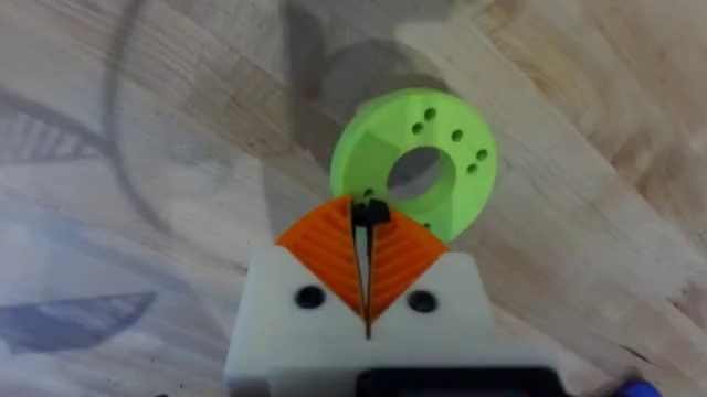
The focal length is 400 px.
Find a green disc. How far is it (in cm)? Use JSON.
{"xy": [443, 121], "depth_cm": 19.2}
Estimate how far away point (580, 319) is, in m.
0.36
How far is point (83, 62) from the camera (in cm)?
20.1
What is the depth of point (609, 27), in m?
0.24
